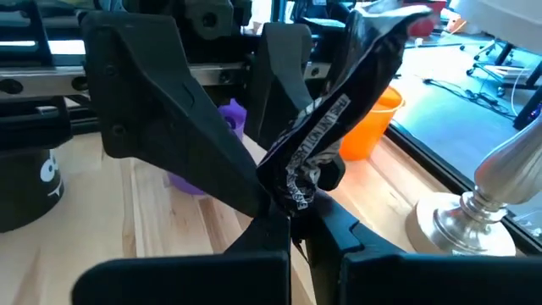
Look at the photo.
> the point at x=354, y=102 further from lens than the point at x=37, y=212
no
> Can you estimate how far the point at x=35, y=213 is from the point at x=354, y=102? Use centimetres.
approximately 44.8 centimeters
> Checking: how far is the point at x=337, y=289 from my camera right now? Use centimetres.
approximately 6.2 centimeters
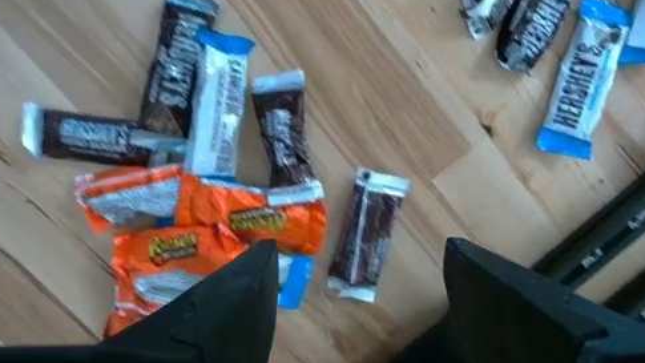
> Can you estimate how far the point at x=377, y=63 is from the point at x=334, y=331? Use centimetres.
approximately 17.0 centimeters
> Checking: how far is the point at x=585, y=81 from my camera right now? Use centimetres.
approximately 25.7 centimeters
